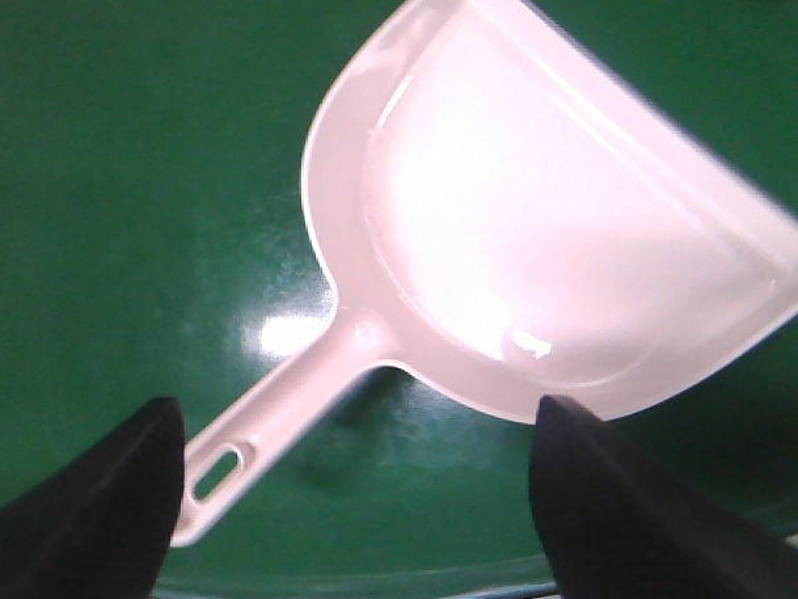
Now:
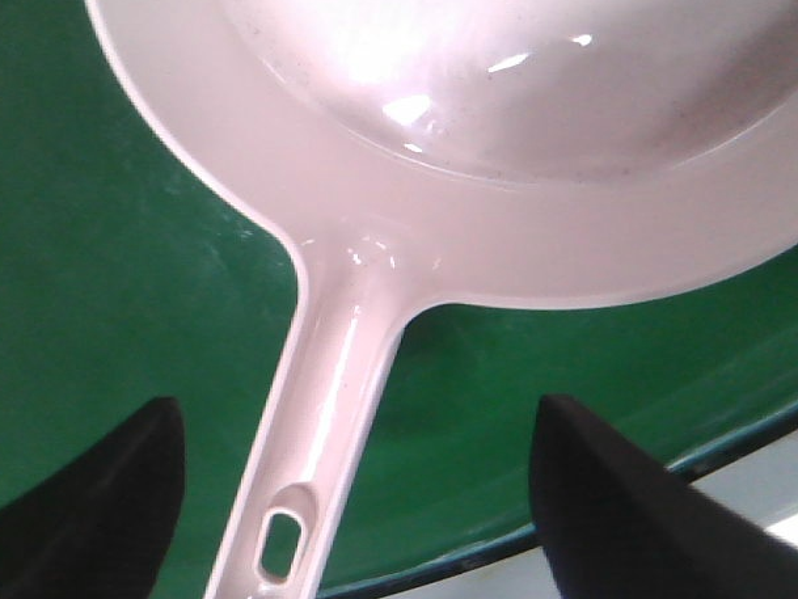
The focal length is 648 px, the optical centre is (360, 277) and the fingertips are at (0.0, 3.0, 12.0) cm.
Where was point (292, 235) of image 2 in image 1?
[340, 299]
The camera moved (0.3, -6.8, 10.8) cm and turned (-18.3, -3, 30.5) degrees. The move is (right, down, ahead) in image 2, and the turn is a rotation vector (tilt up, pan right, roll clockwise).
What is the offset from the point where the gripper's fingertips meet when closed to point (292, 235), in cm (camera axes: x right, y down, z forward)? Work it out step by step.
Match in image 1: (340, 299)
Lens distortion: small
Without the rotation = (340, 299) rotated by (18.3, 3, -30.5) degrees = (331, 95)
Disparity in y = 95 − 235 = -140 px
Pixels from centre = 95 − 277 = -182 px
Depth = (focal length × move down − pixels from centre × move ahead) / disparity = (648 × (-6.8) − (-182) × 10.8) / (-140) = (-4406.4 − (-1965.6)) / (-140) = -2440.8 / (-140) = 17.4 cm
Right of the camera = (x − centre x) × depth / focal length = (292 − 360) × 17.4 / 648 = -1.8 cm
Down from the camera = (y − centre y) × depth / focal length = (235 − 277) × 17.4 / 648 = -1.1 cm
Offset = (right, down, depth) − fingertips = (-1.8, -1.1, 17.4) − (0.0, 3.0, 12.0) = (-1.8, -4.1, 5.4) cm
Would the fingertips close on that exact spot? no
